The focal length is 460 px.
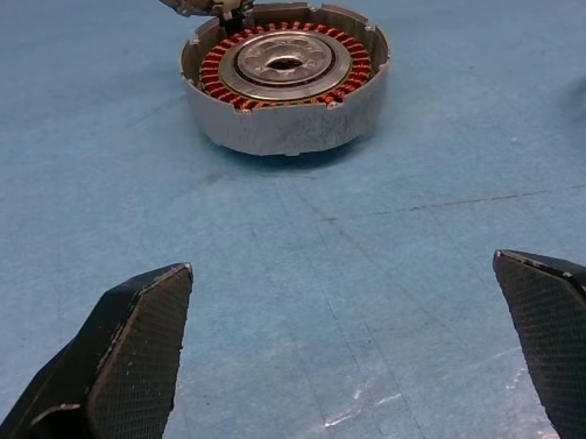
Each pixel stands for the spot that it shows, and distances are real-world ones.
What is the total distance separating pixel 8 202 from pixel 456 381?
0.681 feet

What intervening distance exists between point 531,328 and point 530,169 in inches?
5.67

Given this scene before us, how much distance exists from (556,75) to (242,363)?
0.761 feet

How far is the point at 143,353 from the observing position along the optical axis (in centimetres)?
7.7

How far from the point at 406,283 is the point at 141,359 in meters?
0.122

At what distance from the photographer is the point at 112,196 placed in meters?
0.214

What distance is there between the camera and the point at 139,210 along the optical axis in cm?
20.8

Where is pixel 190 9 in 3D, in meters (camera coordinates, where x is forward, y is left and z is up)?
(0.231, 0.052, 0.107)

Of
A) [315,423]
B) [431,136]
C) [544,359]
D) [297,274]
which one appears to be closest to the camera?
[544,359]

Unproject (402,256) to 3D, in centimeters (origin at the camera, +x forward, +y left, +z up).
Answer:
(18.5, -4.4, -1.5)

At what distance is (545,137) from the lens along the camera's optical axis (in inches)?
8.78

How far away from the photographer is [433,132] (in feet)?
0.746

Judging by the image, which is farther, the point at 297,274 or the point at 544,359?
the point at 297,274

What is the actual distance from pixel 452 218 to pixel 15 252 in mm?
188

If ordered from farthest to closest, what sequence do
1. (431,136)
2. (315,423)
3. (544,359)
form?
(431,136), (315,423), (544,359)

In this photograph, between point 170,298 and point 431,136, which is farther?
point 431,136

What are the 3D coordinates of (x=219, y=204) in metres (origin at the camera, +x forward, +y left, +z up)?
(0.208, 0.033, 0.007)

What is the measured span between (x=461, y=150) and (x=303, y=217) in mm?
86

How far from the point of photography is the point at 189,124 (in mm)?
238

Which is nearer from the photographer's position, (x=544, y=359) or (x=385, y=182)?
(x=544, y=359)

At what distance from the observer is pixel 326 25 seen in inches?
9.74

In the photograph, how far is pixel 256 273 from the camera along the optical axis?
0.607ft

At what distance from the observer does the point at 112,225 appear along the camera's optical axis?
0.204 metres
